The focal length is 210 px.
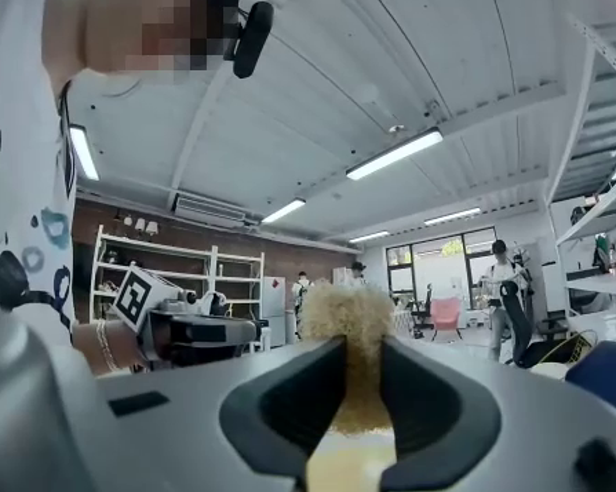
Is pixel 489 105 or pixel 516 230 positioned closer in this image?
pixel 489 105

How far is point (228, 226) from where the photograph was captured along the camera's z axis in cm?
488.4

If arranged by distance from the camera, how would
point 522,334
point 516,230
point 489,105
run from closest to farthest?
point 522,334
point 489,105
point 516,230

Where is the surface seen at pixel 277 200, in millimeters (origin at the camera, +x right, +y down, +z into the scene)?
(-616, -892, 4153)

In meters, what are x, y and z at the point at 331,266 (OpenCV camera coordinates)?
(0.691, 0.630, 6.251)

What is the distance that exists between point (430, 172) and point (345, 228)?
2.627m

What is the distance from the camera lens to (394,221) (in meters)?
4.279

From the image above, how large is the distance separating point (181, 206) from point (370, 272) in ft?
14.368

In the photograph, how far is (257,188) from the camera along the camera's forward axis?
3.691m

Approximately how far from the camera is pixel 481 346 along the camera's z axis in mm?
2622

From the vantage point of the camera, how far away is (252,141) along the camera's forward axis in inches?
98.00

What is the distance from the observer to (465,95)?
1.369 m

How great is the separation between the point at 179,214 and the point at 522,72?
5.690 meters

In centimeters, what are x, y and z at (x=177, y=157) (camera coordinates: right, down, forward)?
(-193.6, -121.2, 277.2)

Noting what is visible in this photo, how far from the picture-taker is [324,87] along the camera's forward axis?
1.657 meters

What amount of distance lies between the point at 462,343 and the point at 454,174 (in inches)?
126.04

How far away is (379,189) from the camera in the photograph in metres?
3.453

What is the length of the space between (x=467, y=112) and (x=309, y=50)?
1.743 m

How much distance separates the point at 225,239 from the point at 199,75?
146.55 inches

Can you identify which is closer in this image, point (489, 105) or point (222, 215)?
point (489, 105)

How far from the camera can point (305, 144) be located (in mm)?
2499

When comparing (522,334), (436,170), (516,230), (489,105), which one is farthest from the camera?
(516,230)

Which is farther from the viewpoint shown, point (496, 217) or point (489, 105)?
point (496, 217)
